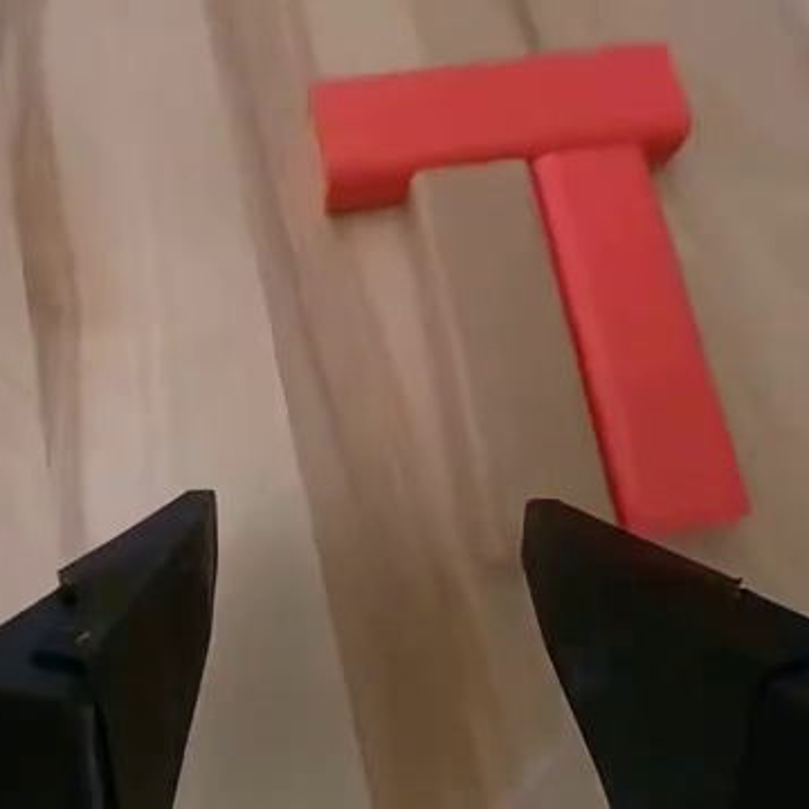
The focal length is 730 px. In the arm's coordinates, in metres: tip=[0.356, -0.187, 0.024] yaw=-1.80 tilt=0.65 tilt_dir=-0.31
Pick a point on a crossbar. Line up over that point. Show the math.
Crossbar: at (500, 124)
Where the gripper would land: (358, 559)
Gap right in the image ≈ 0.029 m
Gap up in the image ≈ 0.086 m
Image right, in the arm's axes = (cos(yaw), sin(yaw)) = (cos(-1.80), sin(-1.80)) = (-0.227, -0.974)
Image up, in the arm's axes = (-sin(yaw), cos(yaw)) = (0.974, -0.227)
Move = gap right × image right + gap up × image up = 0.029 × (-0.227, -0.974) + 0.086 × (0.974, -0.227) = (0.077, -0.048) m
Target = tip + move = (0.356, -0.187) + (0.077, -0.048) = (0.433, -0.235) m
Distance to move = √(0.077² + (-0.048)²) = 0.091 m
Lined up before the move (within 0.02 m)? 0.091 ≥ 0.02, so no
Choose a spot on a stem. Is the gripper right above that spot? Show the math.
Stem: at (634, 326)
Where the gripper would land: (358, 559)
Gap right in the image ≈ 0.052 m
Gap up in the image ≈ 0.042 m
Image right, in the arm's axes = (cos(yaw), sin(yaw)) = (cos(-1.80), sin(-1.80)) = (-0.227, -0.974)
Image up, in the arm's axes = (-sin(yaw), cos(yaw)) = (0.974, -0.227)
Move = gap right × image right + gap up × image up = 0.052 × (-0.227, -0.974) + 0.042 × (0.974, -0.227) = (0.029, -0.060) m
Target = tip + move = (0.356, -0.187) + (0.029, -0.060) = (0.385, -0.247) m
Distance to move = √(0.029² + (-0.060)²) = 0.067 m
Lined up (within 0.02 m)? 0.067 ≥ 0.02, so no
